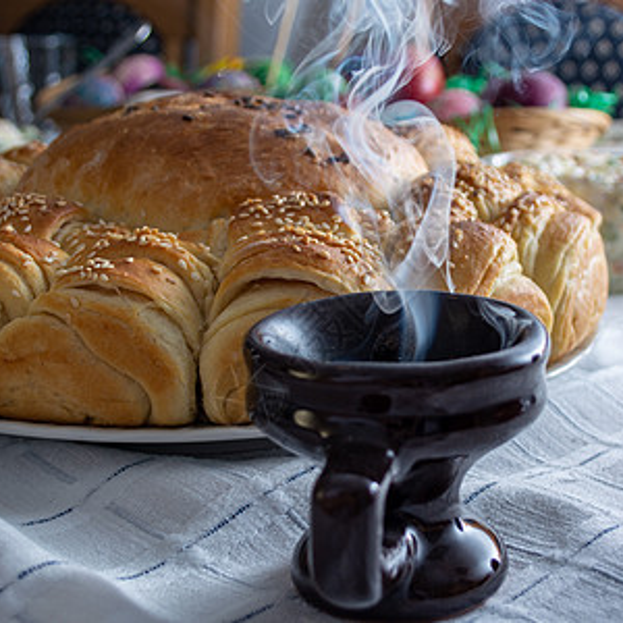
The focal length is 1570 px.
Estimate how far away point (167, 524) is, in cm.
58.3
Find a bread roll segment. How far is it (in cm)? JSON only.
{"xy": [104, 339], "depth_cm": 61.9}
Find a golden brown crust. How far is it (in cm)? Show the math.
Location: (212, 160)
Edge pixels: (30, 169), (412, 148)
Size in pixels = √((412 - 30)² + (169 - 148)²) = 383 px
True size ≈ 17.6 cm
Depth = focal length × true size / size in pixels = 1570 × 17.6 / 383 = 72.1 cm
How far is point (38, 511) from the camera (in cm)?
59.3
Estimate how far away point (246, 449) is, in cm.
62.5
